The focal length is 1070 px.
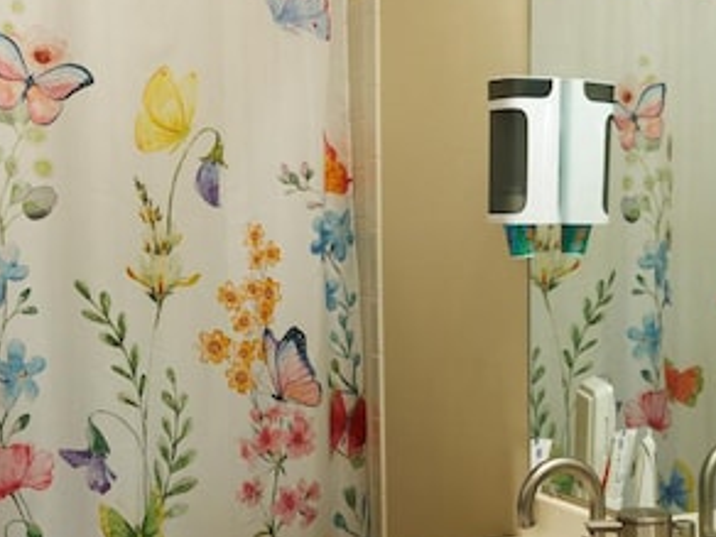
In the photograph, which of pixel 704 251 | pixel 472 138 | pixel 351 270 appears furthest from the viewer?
pixel 351 270

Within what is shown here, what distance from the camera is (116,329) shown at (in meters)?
2.07

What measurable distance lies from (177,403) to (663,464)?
976mm

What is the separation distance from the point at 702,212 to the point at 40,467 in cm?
128

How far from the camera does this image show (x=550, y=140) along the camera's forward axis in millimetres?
1620

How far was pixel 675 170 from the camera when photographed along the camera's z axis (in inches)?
61.2

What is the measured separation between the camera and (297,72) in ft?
7.27

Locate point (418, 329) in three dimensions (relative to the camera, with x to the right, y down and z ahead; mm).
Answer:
(121, 122, 2128)

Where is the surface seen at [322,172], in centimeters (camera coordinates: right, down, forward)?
(-7, -19, 224)

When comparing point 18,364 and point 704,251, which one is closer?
point 704,251

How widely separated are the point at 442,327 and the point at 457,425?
19 centimetres

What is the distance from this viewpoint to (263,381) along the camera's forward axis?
86.0 inches

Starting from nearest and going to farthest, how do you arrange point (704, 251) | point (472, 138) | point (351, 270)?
point (704, 251) < point (472, 138) < point (351, 270)

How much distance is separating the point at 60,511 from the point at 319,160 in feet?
2.78

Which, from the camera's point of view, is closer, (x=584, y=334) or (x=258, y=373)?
(x=584, y=334)

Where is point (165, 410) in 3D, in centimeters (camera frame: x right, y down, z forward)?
(-37, 28, 211)

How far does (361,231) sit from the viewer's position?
230 centimetres

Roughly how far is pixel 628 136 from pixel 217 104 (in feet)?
2.85

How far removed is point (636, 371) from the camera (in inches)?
64.3

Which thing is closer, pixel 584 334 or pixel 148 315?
pixel 584 334

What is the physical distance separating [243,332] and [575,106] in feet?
2.82

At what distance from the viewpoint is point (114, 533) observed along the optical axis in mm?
2082

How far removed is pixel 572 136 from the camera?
1.62 m
